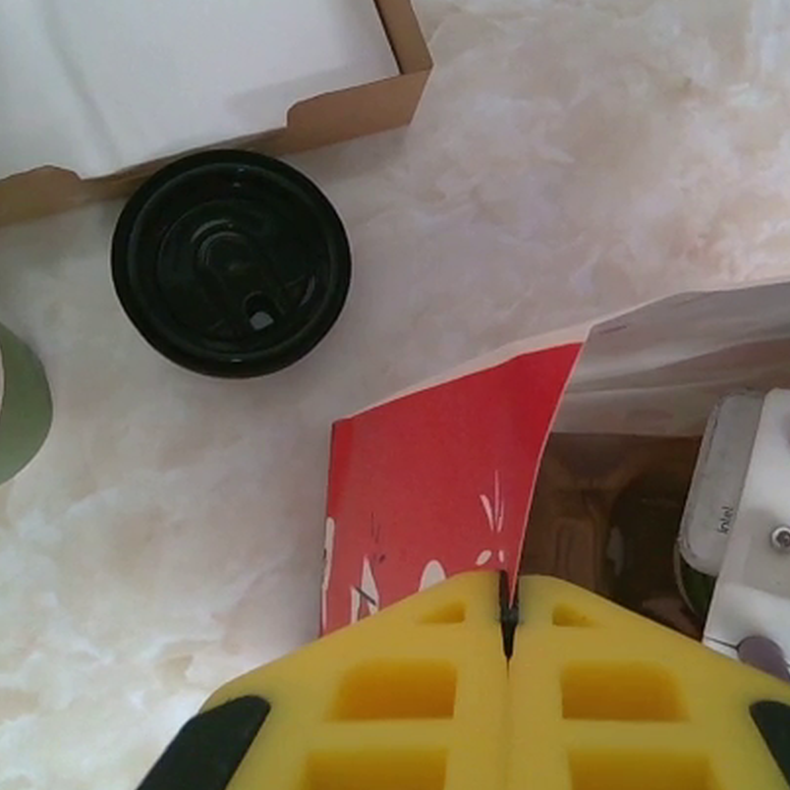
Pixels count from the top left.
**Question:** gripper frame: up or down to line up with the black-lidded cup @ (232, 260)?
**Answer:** down

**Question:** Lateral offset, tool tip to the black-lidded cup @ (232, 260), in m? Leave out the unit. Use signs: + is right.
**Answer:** -0.114

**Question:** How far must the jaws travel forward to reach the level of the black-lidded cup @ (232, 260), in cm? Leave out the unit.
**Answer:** 22.9

